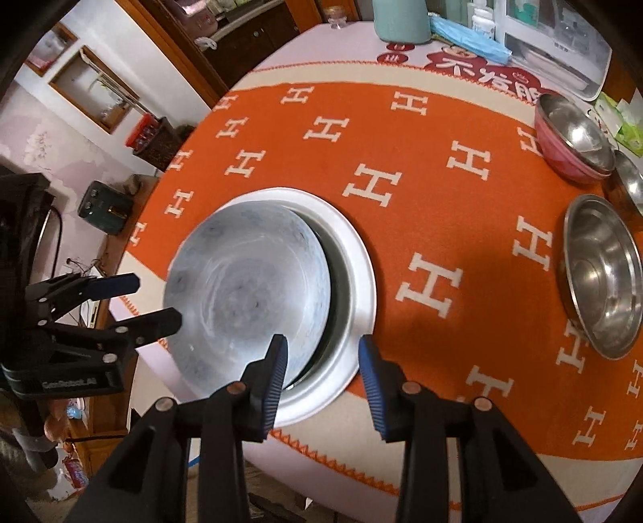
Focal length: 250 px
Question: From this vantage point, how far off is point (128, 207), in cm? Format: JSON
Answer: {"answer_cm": 96.1}

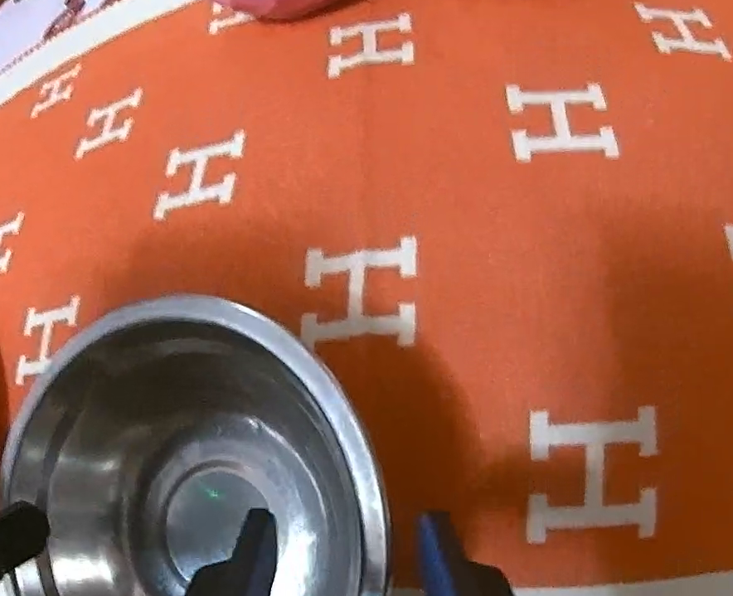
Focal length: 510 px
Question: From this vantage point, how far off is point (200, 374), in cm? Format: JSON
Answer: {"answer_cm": 17.6}

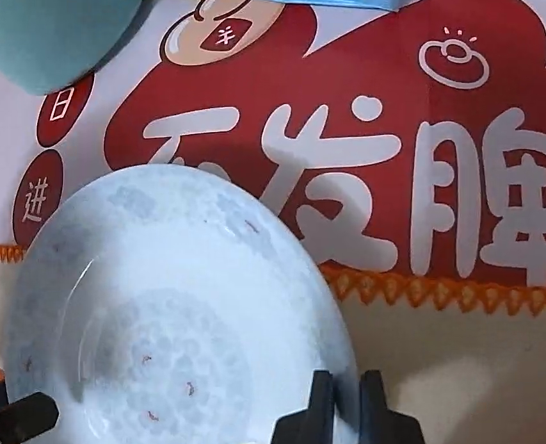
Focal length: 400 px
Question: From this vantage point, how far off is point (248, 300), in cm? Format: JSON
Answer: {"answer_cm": 15.4}

